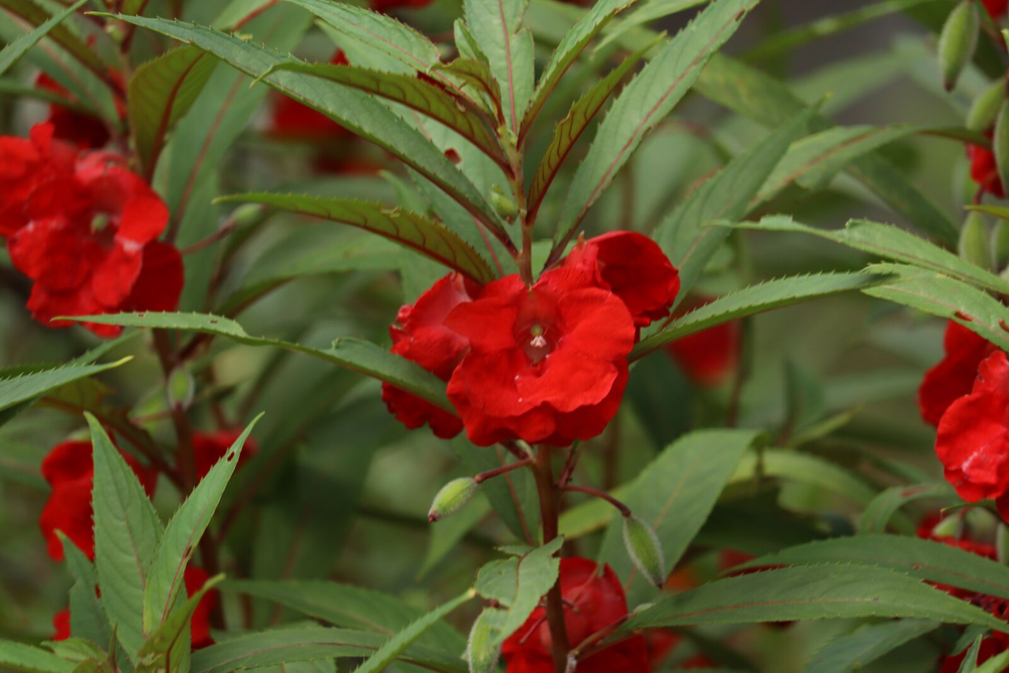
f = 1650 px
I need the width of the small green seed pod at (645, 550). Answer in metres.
I'd estimate 0.007 metres.

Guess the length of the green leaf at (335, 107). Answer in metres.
It's 0.086 metres long.

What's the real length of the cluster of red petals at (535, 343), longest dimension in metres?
I'd guess 0.060 metres.

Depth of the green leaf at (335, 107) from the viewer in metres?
It's roughly 0.319 metres from the lens.

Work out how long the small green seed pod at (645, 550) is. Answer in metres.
Approximately 0.016 metres.

